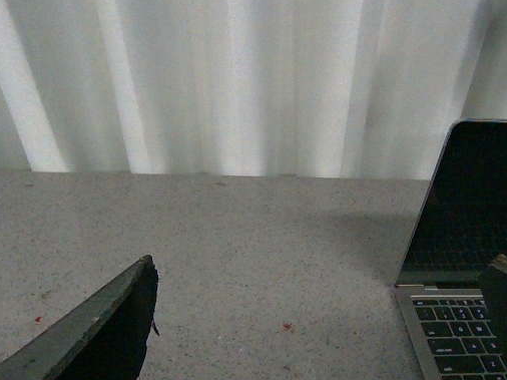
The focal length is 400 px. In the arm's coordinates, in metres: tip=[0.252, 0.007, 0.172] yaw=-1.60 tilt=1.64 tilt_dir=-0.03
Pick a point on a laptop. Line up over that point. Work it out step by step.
Laptop: at (464, 342)
Spot straight below the gripper: below the picture
Error right in the picture ≈ 0.169 m
Error up in the picture ≈ 0.190 m
Picture right, in the arm's axes = (cos(yaw), sin(yaw)) = (cos(-1.60), sin(-1.60)) = (-0.029, -1.000)
Picture up, in the arm's axes = (-sin(yaw), cos(yaw)) = (1.000, -0.029)
Move = error right × picture right + error up × picture up = 0.169 × (-0.029, -1.000) + 0.190 × (1.000, -0.029) = (0.185, -0.175) m
New position = tip + move = (0.252, 0.007) + (0.185, -0.175) = (0.437, -0.168) m
Distance to move = √(0.185² + (-0.175)²) = 0.255 m
Already lined up (within 0.02 m)? 0.255 ≥ 0.02, so no
